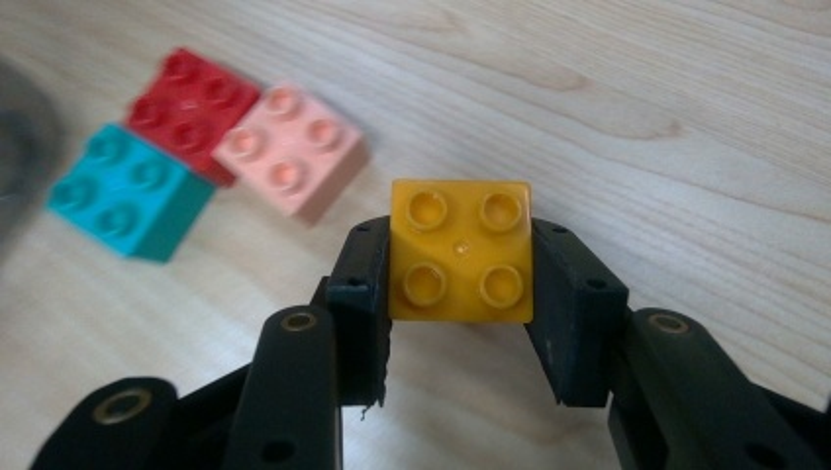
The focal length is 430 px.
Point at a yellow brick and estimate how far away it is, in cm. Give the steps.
Pixel: (459, 220)
Edge pixels: (460, 321), (463, 182)
Span in pixels = √((463 - 460)² + (321 - 182)²) = 139 px
Physical span ≈ 3.1 cm
Depth = focal length × physical span / span in pixels = 430 × 3.1 / 139 = 9.6 cm
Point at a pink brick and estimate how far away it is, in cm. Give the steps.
Pixel: (293, 151)
Edge pixels: (248, 113), (340, 189)
Span in pixels = √((340 - 248)² + (189 - 113)²) = 119 px
Physical span ≈ 3.5 cm
Depth = focal length × physical span / span in pixels = 430 × 3.5 / 119 = 12.6 cm
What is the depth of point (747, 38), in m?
0.143
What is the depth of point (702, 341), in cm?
6.5
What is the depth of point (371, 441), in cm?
12.6
